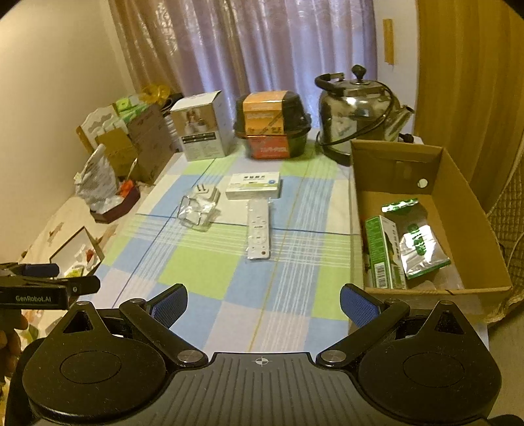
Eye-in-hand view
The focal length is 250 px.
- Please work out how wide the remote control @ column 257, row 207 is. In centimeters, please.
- Maybe 4.1 centimeters.
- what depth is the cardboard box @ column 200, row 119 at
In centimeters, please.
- That's 62.7 centimeters.
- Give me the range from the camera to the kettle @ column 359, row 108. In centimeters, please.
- Around 49.1 centimeters.
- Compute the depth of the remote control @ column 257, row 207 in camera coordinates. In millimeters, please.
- Roughly 512 millimeters from the viewpoint.
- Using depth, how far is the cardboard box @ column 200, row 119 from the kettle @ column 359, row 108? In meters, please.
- 0.420 meters
